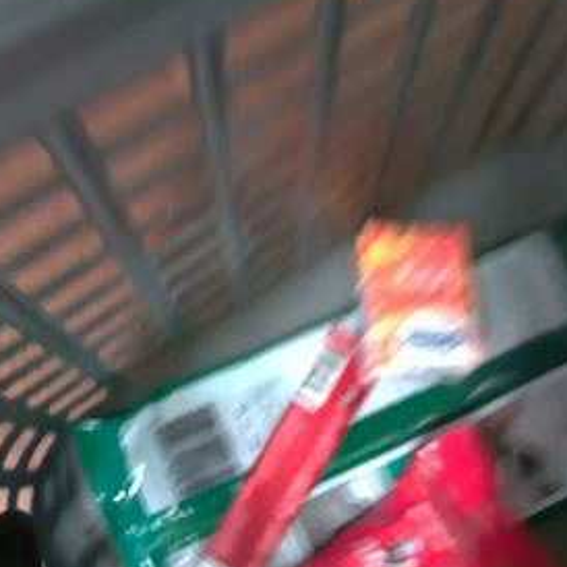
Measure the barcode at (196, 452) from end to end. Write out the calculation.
Physical size ≈ 3.7 cm
Opposite edges: (181, 416), (210, 487)
Apparent size = √((210 − 181)² + (487 − 416)²) = 77 px
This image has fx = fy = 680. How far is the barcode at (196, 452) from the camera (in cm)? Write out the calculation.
Distance = focal length × physical size ÷ apparent size = 680 × 3.7 ÷ 77 = 32.7 cm
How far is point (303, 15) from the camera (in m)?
0.17
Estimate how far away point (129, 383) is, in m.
0.32
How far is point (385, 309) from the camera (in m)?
0.32
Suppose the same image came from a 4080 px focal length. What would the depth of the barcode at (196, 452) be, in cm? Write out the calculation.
Distance = focal length × physical size ÷ apparent size = 4080 × 3.7 ÷ 77 = 196.1 cm
